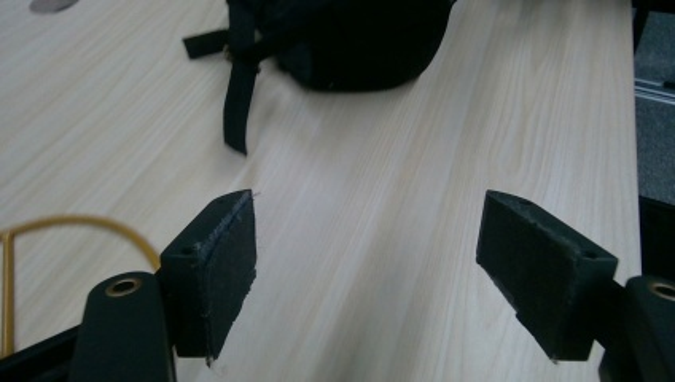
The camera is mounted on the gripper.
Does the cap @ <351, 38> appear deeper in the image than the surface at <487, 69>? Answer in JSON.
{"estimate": false}
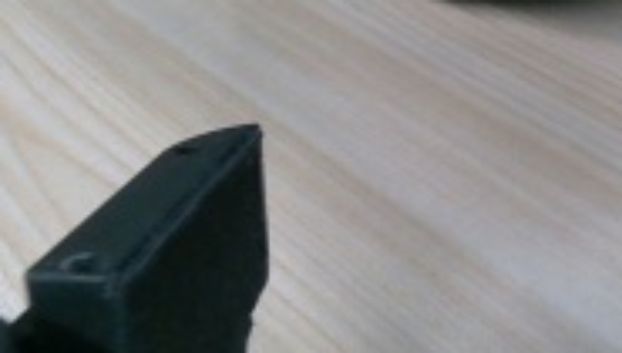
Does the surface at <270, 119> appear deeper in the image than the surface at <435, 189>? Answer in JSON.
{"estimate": true}
